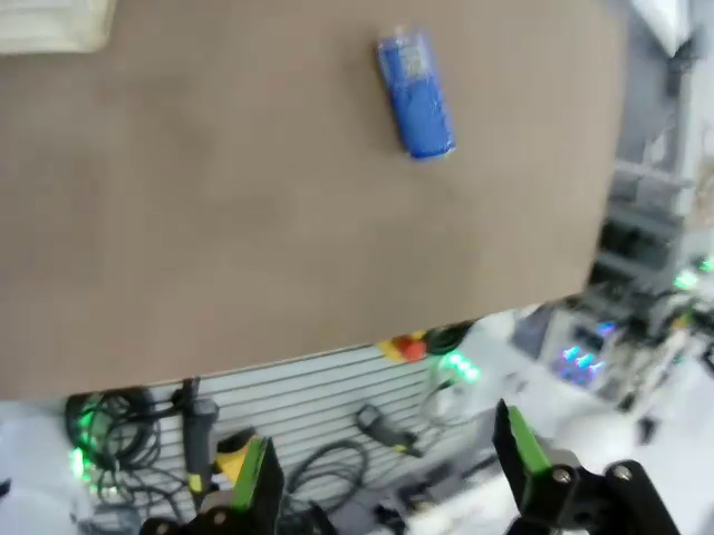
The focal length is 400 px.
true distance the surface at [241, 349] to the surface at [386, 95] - 328 millimeters.
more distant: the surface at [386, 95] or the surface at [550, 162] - The surface at [550, 162].
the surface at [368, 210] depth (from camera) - 468 millimeters.
